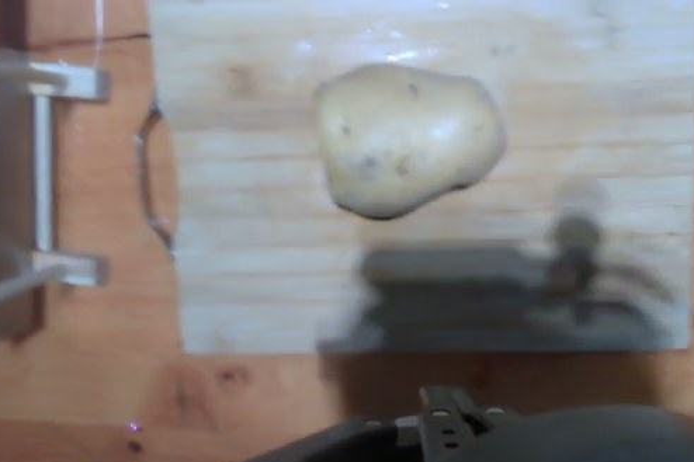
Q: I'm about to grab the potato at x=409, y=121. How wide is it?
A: I'd say 3.8in.
